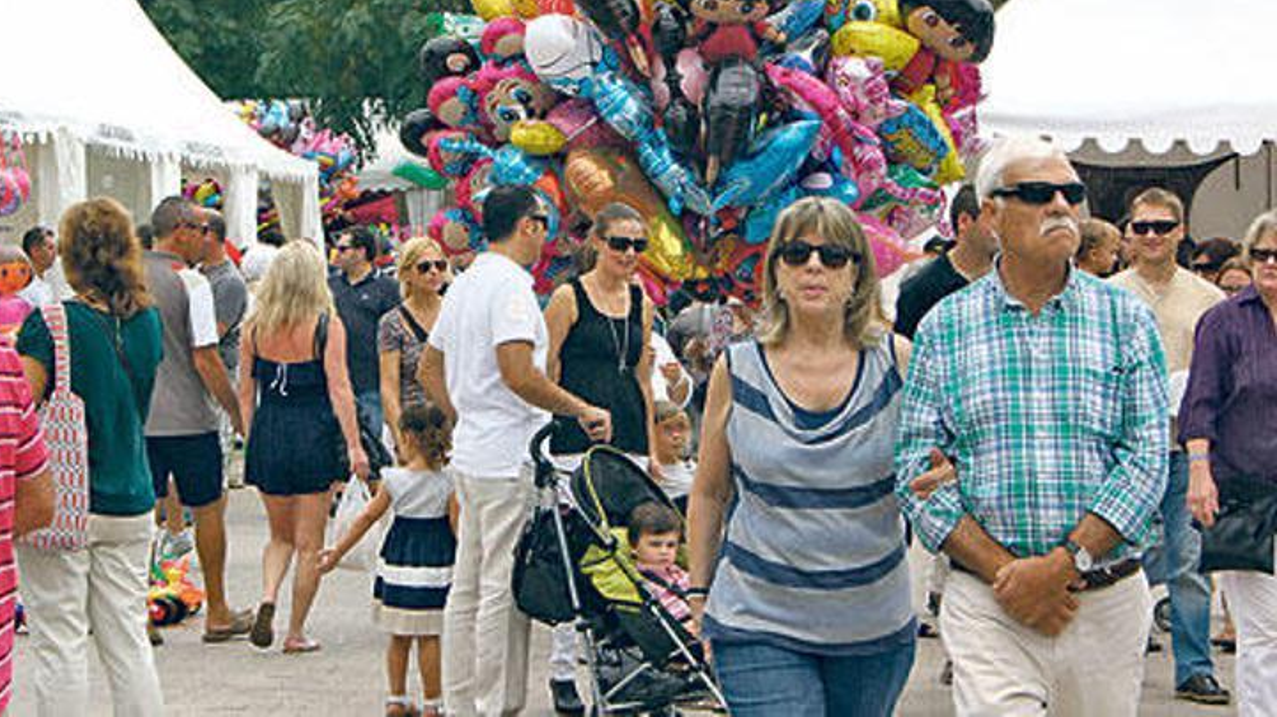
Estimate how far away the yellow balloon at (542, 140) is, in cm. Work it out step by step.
Edges: (509, 132), (567, 143)
Physical size ≈ 29.3 cm
Apparent size = √((567 − 509)² + (143 − 132)²) = 59 px
Focal length ≈ 2360 px
Depth = focal length × physical size / apparent size = 2360 × 29.3 / 59 = 1172.0 cm
